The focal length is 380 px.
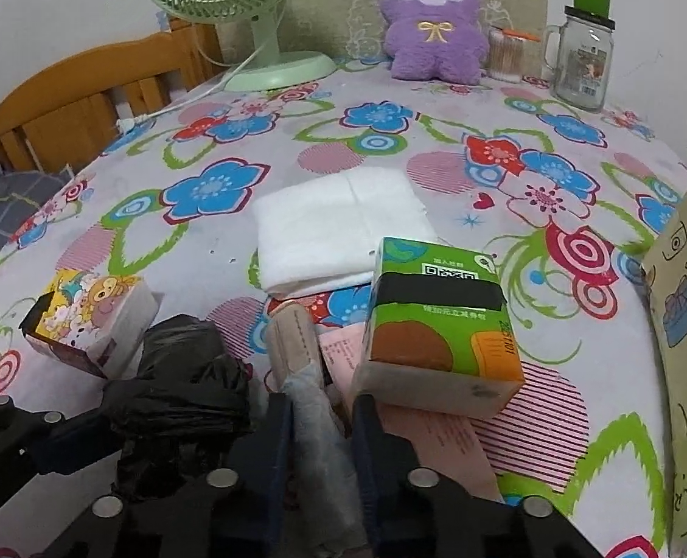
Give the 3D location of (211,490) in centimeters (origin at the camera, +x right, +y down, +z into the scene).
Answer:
(-2.8, 4.5, 6.7)

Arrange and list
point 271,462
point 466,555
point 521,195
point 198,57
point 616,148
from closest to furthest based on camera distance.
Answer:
1. point 466,555
2. point 271,462
3. point 521,195
4. point 616,148
5. point 198,57

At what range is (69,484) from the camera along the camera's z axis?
0.11m

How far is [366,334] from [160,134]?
1.216 ft

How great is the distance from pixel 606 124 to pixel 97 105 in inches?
37.43

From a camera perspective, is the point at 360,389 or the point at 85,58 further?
the point at 85,58

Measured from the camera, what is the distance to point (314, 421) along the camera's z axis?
11.1 cm

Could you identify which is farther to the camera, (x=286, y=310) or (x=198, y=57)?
(x=198, y=57)

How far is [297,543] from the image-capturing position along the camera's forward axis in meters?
0.10

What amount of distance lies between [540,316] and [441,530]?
13.3cm

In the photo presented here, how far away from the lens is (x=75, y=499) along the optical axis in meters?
0.11

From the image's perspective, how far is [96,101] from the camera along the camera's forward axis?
2.108 feet

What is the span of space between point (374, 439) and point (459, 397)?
0.04 metres

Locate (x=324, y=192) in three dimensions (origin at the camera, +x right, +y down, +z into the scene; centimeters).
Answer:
(-1.0, -4.6, 19.8)

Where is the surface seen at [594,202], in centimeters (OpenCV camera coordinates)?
(19.0, -6.2, 23.4)

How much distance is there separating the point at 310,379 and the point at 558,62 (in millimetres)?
520

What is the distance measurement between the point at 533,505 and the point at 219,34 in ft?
2.48

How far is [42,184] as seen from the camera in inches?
28.01

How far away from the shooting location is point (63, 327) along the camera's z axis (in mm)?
144

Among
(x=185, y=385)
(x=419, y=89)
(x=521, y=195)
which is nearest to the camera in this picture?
(x=185, y=385)

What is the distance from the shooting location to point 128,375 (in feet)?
0.50

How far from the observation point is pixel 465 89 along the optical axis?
41.4 centimetres

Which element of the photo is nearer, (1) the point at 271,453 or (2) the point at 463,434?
(1) the point at 271,453
